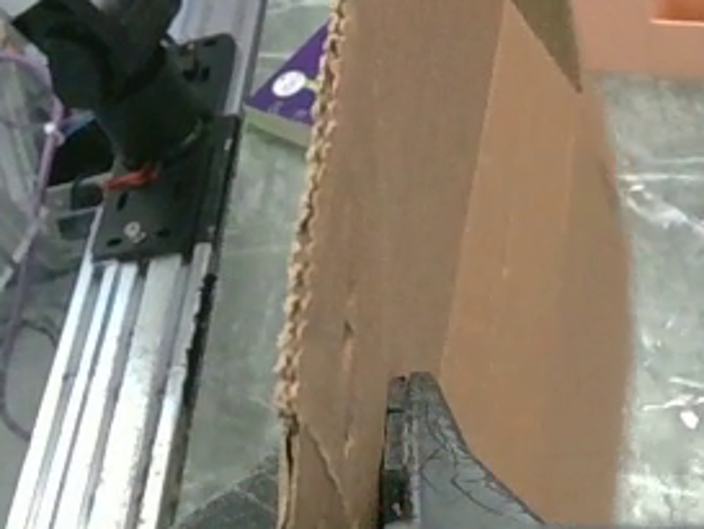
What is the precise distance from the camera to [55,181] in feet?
2.36

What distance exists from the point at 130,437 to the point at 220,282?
10.6 centimetres

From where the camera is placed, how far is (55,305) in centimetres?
64.9

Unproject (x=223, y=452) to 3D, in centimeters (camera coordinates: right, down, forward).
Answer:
(-6.6, 9.7, 52.9)

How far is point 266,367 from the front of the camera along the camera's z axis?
55.4cm

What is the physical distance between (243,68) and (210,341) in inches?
9.28

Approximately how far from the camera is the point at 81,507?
1.762 feet

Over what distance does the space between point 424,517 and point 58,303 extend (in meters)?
0.59

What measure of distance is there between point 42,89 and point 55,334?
0.26m

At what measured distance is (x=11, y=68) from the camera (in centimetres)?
84.4

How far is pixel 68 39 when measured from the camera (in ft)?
1.90

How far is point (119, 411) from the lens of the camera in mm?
569

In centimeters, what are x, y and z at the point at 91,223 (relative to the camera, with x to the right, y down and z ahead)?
(-17.0, -2.7, 68.2)

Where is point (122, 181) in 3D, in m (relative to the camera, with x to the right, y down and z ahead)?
(-0.148, -0.054, 0.674)

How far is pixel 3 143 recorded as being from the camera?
0.78 m

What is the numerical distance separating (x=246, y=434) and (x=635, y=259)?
220 mm

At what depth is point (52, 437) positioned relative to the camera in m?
0.57

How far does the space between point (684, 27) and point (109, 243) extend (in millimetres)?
368
